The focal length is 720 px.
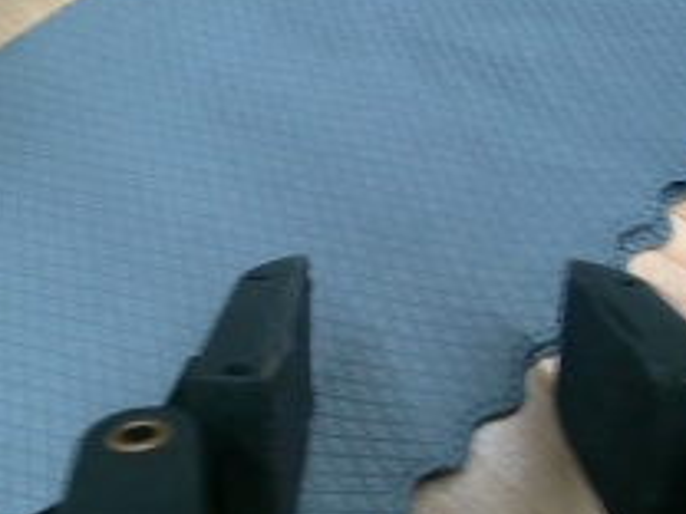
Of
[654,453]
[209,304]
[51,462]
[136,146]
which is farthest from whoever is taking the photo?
[136,146]

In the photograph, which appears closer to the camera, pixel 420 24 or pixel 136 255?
pixel 136 255

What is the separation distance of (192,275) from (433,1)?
0.082 metres

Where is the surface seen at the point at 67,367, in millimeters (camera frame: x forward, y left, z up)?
(110, 42, -17)

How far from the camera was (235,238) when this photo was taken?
126 mm

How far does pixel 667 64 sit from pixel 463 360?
0.081 m

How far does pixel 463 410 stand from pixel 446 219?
3.5 centimetres

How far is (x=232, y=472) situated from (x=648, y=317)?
47mm

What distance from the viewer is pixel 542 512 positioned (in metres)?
0.098

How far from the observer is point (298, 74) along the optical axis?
5.82 inches

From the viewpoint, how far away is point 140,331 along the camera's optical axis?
113 millimetres

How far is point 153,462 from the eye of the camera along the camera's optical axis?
0.061 metres

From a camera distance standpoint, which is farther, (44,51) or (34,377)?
(44,51)

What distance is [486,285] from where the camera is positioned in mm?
118

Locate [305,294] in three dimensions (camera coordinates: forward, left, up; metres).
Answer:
(0.088, 0.004, -0.005)

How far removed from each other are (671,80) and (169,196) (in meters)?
0.101

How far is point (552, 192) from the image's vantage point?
0.128 m

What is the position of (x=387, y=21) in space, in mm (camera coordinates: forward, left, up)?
(155, -10, 50)

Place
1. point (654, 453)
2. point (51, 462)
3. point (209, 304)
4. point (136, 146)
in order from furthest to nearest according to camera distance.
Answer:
point (136, 146) → point (209, 304) → point (51, 462) → point (654, 453)

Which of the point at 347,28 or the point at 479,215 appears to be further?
the point at 347,28

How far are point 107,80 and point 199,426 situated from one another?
0.333 feet

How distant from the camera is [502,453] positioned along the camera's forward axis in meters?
0.103

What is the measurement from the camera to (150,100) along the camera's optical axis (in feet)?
0.478
